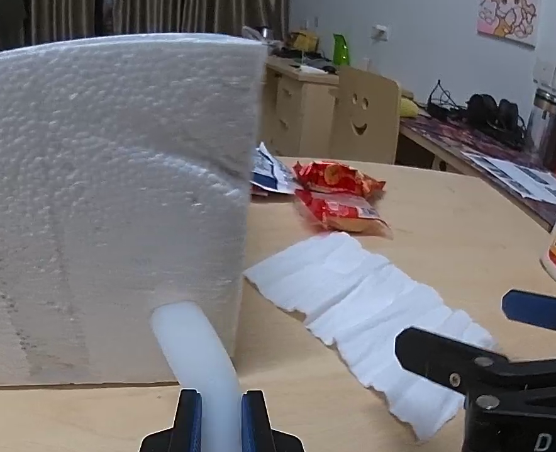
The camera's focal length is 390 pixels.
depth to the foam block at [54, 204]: 11.7 centimetres
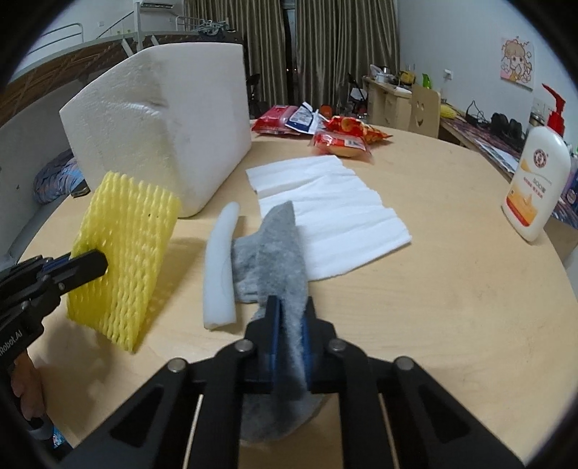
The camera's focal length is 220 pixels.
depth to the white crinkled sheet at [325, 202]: 19.4 centimetres
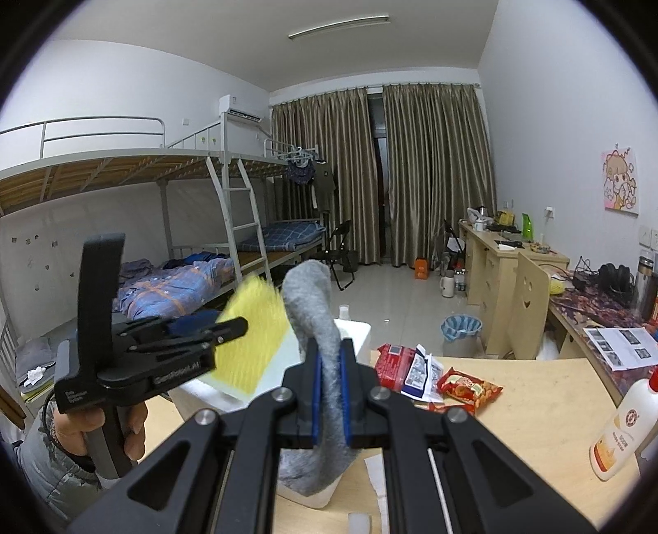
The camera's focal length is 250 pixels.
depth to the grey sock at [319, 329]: 11.0 centimetres
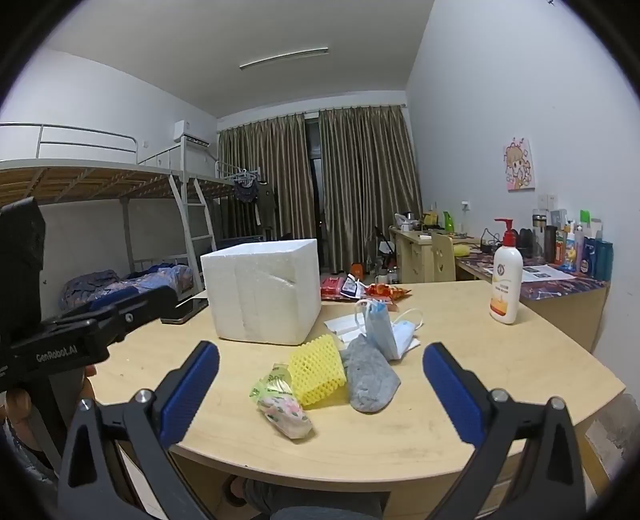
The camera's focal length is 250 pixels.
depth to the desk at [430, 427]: 19.5 centimetres
